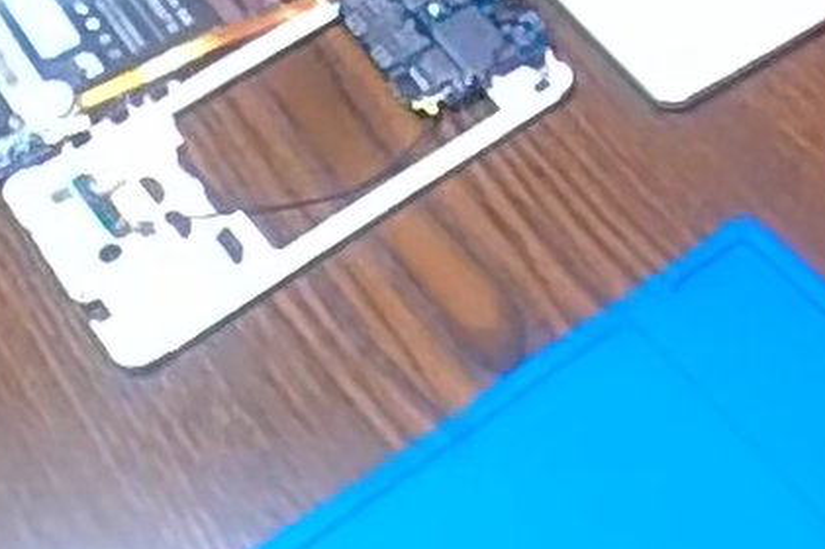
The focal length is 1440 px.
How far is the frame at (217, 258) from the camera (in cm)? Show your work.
Opposite edges: (98, 345), (554, 50)
True size ≈ 14.5 cm
Size in the image = sqrt((554 - 98)^2 + (345 - 50)^2) = 543 px
Distance = focal length * true size / size in the image = 1440 * 14.5 / 543 = 38.5 cm
